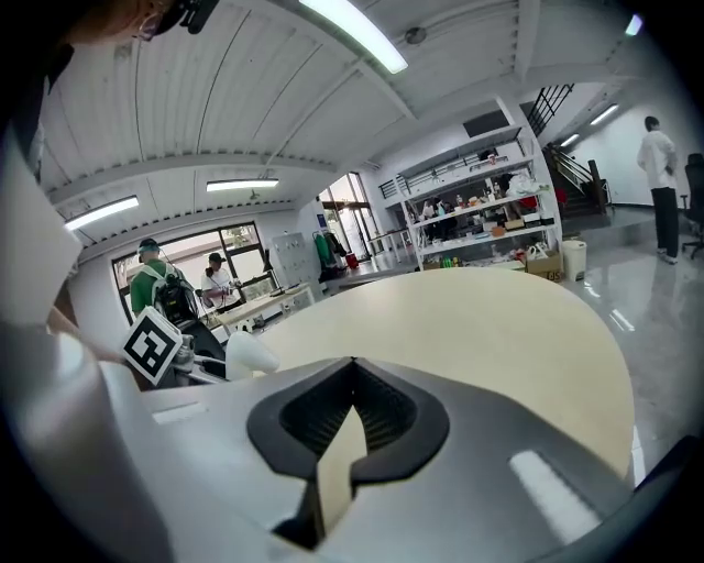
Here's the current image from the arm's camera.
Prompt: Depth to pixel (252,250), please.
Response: Looks like 3596 mm.

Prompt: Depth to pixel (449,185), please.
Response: Looks like 1842 mm.

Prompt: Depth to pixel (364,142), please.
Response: Looks like 2571 mm.

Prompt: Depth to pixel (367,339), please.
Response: Looks like 406 mm.

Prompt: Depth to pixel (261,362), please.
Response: Looks like 186 mm.

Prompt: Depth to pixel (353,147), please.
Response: Looks like 2670 mm.

